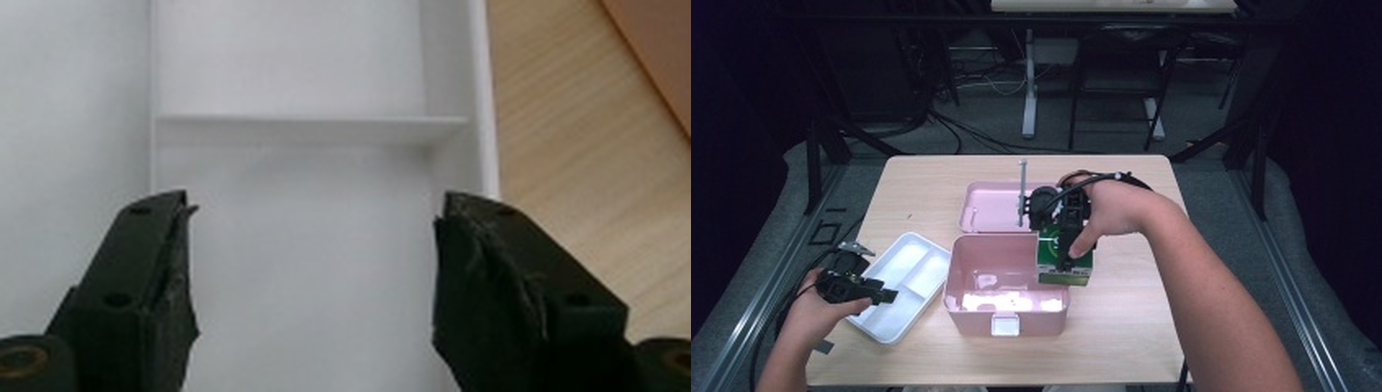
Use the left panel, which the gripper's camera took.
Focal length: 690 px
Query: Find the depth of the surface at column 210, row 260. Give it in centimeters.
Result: 17.1 centimeters.
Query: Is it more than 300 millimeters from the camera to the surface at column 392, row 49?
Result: nope
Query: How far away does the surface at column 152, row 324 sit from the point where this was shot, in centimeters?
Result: About 7.5 centimeters.
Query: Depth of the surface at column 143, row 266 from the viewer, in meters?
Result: About 0.083 meters.
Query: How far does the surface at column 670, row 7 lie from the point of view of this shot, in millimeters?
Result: About 187 millimeters from the camera.
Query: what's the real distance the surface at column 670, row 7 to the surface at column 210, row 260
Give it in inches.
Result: About 5.3 inches, straight-line.
